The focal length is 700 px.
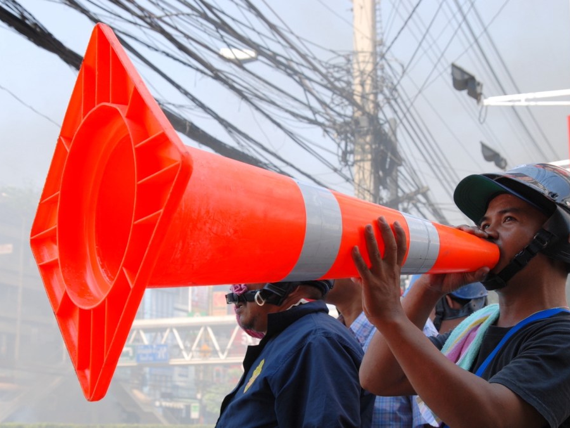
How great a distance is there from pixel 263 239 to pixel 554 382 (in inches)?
27.8

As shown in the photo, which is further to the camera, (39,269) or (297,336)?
(297,336)

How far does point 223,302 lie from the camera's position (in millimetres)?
19163

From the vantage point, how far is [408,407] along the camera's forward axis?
2922mm

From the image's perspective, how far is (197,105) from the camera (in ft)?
27.3

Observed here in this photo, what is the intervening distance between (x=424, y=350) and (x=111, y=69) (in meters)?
0.84

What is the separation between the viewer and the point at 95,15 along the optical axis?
7006 millimetres

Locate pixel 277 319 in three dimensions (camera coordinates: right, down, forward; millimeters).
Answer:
(-28, 401, 2641)

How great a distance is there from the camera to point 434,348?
1462 mm

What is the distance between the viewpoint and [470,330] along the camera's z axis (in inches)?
76.9

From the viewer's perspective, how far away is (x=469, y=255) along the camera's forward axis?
5.49ft

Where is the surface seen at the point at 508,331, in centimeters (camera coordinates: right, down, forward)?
(55, 29, 174)

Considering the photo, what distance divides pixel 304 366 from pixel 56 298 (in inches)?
42.3

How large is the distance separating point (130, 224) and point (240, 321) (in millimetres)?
1600

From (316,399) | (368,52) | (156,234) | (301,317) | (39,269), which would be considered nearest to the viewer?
(156,234)

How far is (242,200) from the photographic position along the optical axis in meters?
1.18

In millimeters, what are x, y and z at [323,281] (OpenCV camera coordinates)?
(161, 283, 2944)

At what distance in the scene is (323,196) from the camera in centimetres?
135

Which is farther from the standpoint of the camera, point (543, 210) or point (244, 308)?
point (244, 308)

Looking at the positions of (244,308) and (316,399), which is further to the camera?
(244,308)

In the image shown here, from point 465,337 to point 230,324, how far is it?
16.3 meters

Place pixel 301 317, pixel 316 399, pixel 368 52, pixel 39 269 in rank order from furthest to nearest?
pixel 368 52, pixel 301 317, pixel 316 399, pixel 39 269

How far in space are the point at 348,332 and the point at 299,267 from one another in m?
1.28
